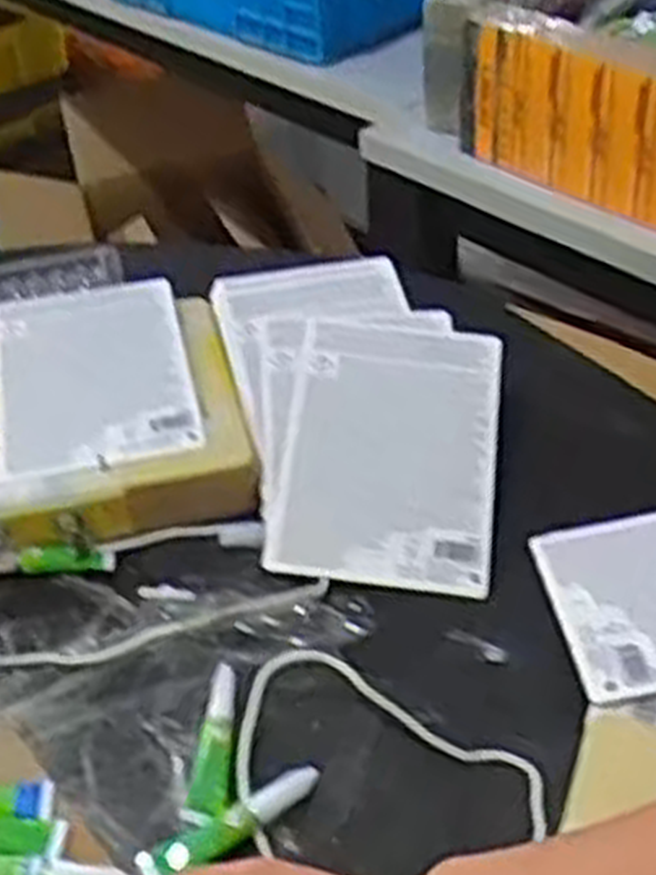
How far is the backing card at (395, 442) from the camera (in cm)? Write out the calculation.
Edge pixels: (381, 323), (381, 587)
Physical size ~ 14.7 cm
Size in the image = 587 - 323 = 264 px
Focal length ~ 1230 px
Distance = focal length * physical size / size in the image = 1230 * 14.7 / 264 = 68.5 cm
